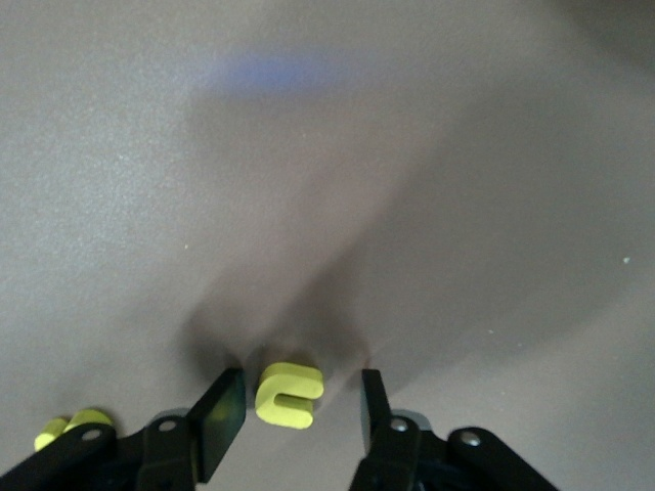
| depth reading for the spot at pixel column 471, row 256 | 14.6 centimeters |
| measured distance the spot at pixel column 383, row 34 to the spot at pixel column 393, row 210 | 5.6 centimeters |
| the spot at pixel column 271, row 269 depth estimate | 14.1 centimeters |
| point-to-point distance the spot at pixel column 41, row 317–the spot at pixel column 471, row 256 | 15.6 centimeters |
| camera-to-spot at pixel column 290, row 44 distance | 12.0 centimeters |
